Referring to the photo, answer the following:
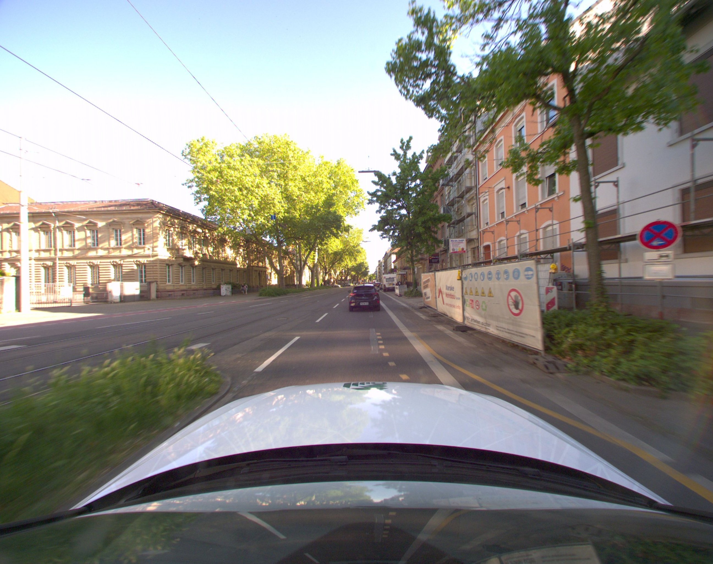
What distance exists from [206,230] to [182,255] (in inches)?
325

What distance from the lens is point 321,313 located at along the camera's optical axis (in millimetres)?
13960

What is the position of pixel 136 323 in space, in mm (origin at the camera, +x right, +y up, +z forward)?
(-10020, -1890, 11877)

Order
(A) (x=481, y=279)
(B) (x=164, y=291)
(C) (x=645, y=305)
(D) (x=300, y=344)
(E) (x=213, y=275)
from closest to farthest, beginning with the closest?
1. (D) (x=300, y=344)
2. (A) (x=481, y=279)
3. (C) (x=645, y=305)
4. (B) (x=164, y=291)
5. (E) (x=213, y=275)

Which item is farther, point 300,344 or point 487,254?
point 487,254

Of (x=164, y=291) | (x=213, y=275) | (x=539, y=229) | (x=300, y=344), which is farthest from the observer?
(x=213, y=275)

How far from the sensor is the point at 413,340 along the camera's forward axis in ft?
23.2

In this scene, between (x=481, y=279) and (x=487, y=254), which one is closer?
(x=481, y=279)

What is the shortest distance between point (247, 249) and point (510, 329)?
53356 mm

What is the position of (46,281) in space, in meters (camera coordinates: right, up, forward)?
(-36.65, -0.17, 31.04)

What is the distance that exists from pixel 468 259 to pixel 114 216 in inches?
1515

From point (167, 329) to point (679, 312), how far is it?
16187 millimetres

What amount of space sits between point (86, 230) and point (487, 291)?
139 ft

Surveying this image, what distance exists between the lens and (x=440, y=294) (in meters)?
11.3

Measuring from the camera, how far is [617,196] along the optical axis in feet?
29.0

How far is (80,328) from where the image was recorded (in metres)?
10.6

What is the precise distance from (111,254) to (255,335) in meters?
33.9

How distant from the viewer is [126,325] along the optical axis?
1126 cm

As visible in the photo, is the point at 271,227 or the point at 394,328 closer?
the point at 394,328

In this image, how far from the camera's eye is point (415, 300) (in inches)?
817

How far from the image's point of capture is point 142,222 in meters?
30.0

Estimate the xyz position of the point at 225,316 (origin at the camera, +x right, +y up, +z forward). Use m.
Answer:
(-6.85, -1.82, 13.45)

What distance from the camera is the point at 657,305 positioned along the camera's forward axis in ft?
26.5
